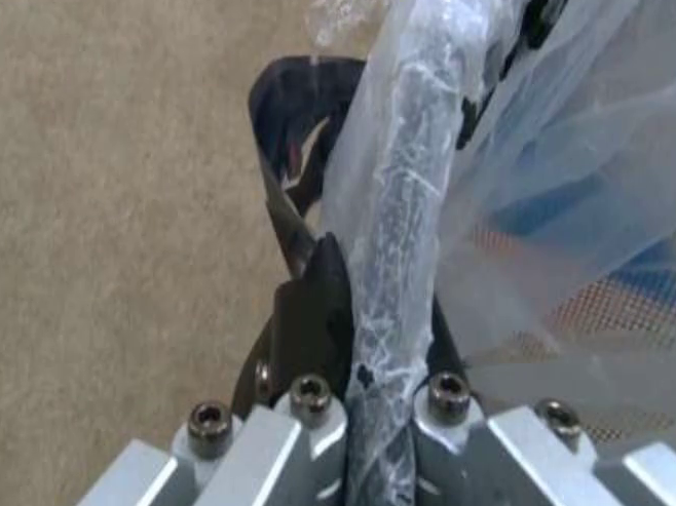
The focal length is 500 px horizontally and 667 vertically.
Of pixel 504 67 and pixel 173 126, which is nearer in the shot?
pixel 504 67

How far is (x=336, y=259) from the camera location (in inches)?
4.95

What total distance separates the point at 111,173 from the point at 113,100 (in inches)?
3.08

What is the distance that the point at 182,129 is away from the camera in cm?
54.0

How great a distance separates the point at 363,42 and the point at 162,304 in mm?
363

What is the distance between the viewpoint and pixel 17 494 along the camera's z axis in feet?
1.171

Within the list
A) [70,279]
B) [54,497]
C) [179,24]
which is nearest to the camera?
[54,497]

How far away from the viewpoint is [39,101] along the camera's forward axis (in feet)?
1.685

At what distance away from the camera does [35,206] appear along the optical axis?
461 mm

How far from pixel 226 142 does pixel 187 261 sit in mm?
123

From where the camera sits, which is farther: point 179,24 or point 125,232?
point 179,24

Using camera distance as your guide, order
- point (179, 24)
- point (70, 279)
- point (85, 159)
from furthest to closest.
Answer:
point (179, 24), point (85, 159), point (70, 279)

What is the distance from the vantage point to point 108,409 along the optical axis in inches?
15.70

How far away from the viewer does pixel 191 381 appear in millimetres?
426

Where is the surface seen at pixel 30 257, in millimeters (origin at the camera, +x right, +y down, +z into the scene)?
(-280, 3, 438)

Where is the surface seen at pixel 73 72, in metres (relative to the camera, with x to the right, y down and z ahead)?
(-0.292, -0.151, 0.540)

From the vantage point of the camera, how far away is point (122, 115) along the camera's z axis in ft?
1.738

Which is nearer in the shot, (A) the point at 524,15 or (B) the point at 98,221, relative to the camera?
(A) the point at 524,15

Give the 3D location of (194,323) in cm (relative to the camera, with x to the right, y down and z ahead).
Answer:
(-13.0, 4.8, 44.9)

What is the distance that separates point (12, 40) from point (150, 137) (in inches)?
7.33

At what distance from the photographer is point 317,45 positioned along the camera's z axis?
63.7 centimetres

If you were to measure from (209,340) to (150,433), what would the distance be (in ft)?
0.261

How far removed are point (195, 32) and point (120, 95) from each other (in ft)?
0.387
